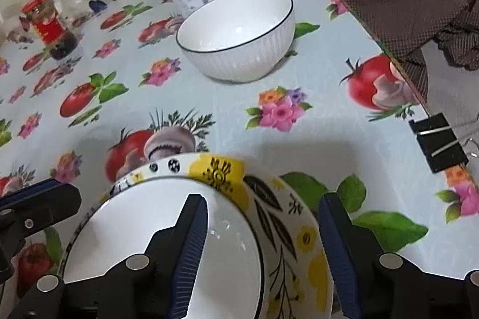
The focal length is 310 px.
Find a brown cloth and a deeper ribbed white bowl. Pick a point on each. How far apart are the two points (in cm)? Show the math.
Brown cloth: at (408, 1), depth: about 55.1 cm
Deeper ribbed white bowl: at (250, 18), depth: about 33.5 cm
Difference across the image: about 33.7 cm
Depth difference = 55.1 - 33.5 = 21.6 cm
Distance = sqrt(difference across the image^2 + depth difference^2) = sqrt(33.7^2 + 21.6^2) = 40.0 cm
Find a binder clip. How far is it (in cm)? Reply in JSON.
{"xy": [445, 150], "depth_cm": 20.7}
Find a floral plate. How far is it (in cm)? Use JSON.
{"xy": [296, 308], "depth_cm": 14.3}
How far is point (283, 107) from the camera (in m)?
0.283
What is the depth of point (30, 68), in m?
0.567
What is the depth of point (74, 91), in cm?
41.7
